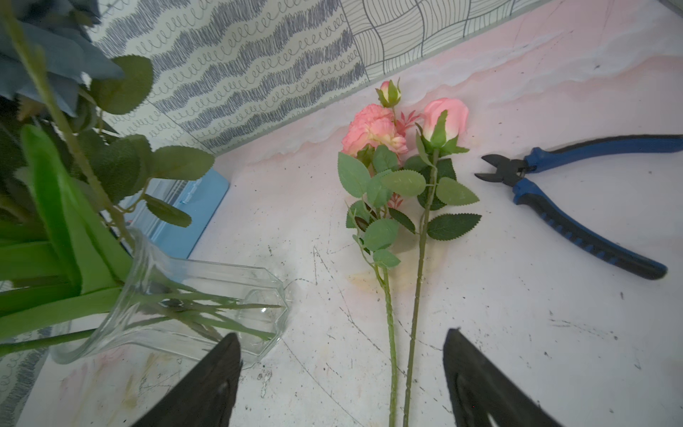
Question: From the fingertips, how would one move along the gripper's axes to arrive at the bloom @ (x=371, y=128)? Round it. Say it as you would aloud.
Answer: right by four centimetres, up by four centimetres, forward by twenty-two centimetres

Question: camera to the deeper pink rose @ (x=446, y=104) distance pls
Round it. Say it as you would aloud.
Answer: twenty-seven centimetres

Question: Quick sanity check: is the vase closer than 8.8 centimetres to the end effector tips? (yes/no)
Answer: no

